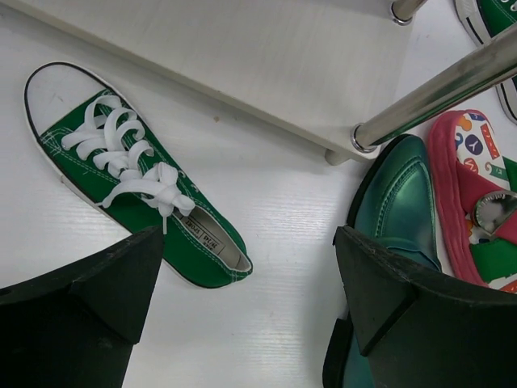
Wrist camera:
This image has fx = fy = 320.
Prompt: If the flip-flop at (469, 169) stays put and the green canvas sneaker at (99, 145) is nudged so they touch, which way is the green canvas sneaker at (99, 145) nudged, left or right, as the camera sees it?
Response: Right

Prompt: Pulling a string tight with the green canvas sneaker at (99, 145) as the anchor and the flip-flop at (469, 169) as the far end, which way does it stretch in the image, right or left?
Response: Right

